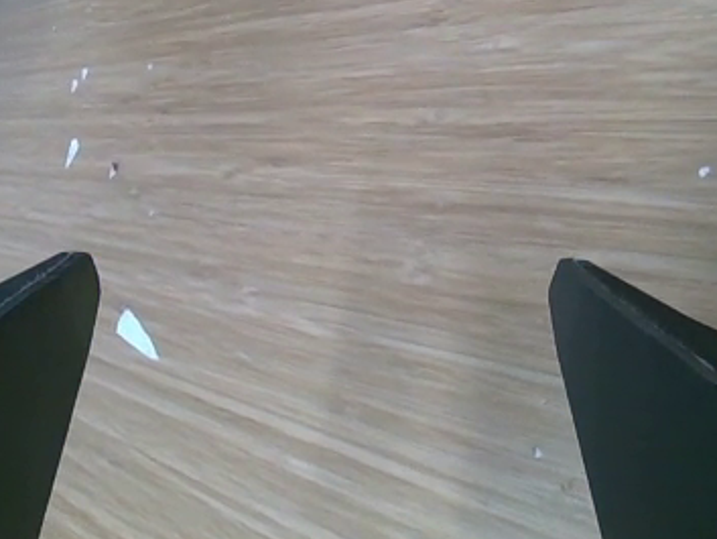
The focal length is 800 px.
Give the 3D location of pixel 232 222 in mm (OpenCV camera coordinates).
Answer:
(-50, -19, 311)

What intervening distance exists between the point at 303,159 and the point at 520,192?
0.094 m

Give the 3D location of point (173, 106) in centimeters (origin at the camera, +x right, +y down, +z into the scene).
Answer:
(-8.4, -7.4, 35.4)

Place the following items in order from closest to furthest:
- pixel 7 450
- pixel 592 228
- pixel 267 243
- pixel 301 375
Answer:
pixel 7 450 → pixel 592 228 → pixel 301 375 → pixel 267 243

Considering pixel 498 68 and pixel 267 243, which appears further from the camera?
pixel 267 243

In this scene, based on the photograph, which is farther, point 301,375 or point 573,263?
point 301,375

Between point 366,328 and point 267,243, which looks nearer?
point 366,328

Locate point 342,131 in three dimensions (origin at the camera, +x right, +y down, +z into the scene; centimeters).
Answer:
(-0.6, -4.9, 27.9)

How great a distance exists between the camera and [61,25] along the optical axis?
451 millimetres

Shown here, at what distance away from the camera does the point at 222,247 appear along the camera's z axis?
0.312m

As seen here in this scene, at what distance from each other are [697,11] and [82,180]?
302 mm

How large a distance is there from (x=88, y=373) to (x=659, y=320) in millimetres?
298

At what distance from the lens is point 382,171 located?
263 mm

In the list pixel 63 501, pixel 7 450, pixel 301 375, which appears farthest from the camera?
pixel 63 501

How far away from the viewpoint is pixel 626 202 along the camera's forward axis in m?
0.206

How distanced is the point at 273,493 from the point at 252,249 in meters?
0.087

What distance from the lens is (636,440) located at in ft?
0.372

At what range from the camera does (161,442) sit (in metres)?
0.315

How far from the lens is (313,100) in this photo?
0.292 metres

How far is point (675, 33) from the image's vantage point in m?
0.204

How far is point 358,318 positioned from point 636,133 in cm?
10.3

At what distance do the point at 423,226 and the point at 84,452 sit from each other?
195 mm

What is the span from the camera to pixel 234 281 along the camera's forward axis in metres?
0.304
